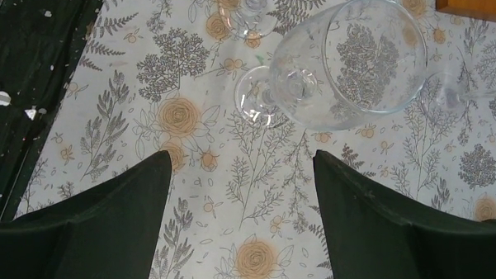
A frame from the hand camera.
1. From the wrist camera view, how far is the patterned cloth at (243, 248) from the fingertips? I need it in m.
0.226 m
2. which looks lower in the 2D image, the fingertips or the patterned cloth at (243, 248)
the patterned cloth at (243, 248)
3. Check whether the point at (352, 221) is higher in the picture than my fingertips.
no
